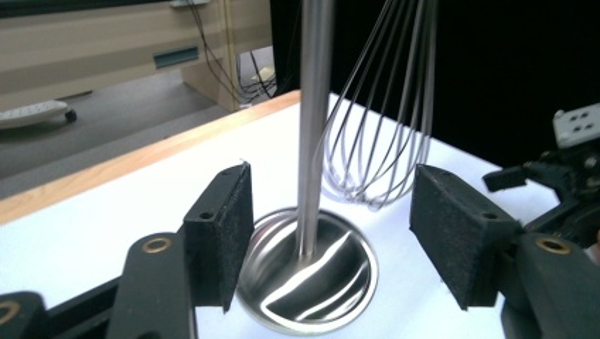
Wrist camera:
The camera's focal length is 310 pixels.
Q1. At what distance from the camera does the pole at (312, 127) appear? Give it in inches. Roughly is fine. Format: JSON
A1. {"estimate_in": 8}

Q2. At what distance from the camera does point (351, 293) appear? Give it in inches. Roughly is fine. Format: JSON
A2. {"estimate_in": 11}

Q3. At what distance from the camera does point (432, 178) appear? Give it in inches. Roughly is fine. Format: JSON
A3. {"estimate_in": 4}

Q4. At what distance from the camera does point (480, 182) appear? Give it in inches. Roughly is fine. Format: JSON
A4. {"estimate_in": 16}

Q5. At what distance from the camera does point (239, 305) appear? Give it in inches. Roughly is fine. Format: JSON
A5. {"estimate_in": 11}

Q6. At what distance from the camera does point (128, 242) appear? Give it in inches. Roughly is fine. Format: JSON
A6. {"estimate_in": 13}

